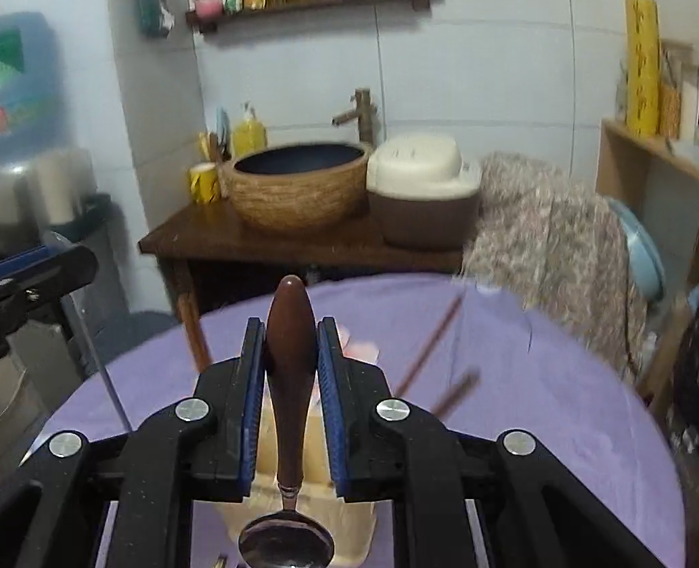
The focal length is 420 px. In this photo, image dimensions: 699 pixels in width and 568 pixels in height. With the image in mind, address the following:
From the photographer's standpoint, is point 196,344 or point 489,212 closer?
point 196,344

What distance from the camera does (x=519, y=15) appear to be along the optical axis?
3.042 feet

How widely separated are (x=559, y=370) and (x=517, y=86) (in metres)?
0.887

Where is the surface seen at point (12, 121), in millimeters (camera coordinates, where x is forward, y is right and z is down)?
(695, -801, -367)

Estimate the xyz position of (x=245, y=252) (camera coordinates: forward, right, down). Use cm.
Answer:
(91.9, -23.5, -7.0)

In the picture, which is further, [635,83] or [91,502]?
[635,83]

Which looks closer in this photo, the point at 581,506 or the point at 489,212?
the point at 581,506

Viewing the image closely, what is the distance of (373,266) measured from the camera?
874 mm

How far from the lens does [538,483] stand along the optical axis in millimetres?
62

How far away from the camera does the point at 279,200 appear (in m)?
0.875

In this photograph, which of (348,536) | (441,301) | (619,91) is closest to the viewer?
(348,536)

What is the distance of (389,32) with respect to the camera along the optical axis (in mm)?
1021

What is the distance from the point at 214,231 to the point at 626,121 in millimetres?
1173

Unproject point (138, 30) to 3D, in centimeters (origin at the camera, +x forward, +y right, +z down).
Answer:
(84.0, -54.4, -65.8)

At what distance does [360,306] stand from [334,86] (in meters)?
0.775

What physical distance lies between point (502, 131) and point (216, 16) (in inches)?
35.89

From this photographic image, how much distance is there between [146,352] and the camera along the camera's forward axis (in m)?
0.587

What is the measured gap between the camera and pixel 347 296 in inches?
26.31

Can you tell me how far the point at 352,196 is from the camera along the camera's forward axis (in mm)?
935

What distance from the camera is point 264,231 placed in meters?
0.977

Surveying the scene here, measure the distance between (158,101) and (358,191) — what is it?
620mm

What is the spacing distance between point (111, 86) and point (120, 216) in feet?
1.196

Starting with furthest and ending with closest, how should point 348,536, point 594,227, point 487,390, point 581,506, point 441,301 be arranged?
point 594,227 → point 441,301 → point 487,390 → point 348,536 → point 581,506
